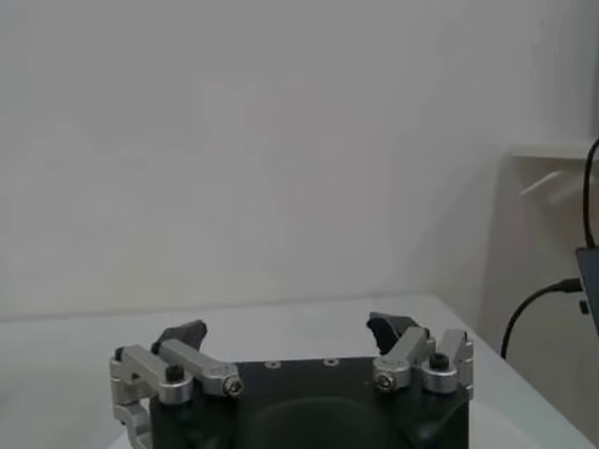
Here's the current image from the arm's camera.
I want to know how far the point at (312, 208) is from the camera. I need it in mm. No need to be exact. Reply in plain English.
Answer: The range from the camera to the point at (312, 208) is 606 mm.
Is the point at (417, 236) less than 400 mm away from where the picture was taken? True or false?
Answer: false
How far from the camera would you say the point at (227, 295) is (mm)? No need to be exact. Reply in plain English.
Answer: Seen from the camera, the point at (227, 295) lies at a depth of 627 mm.
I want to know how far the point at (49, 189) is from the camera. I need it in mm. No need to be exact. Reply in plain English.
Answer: Measured from the camera, the point at (49, 189) is 570 mm away.
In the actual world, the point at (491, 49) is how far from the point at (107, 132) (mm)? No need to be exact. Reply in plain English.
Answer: The distance of the point at (491, 49) from the point at (107, 132) is about 549 mm.
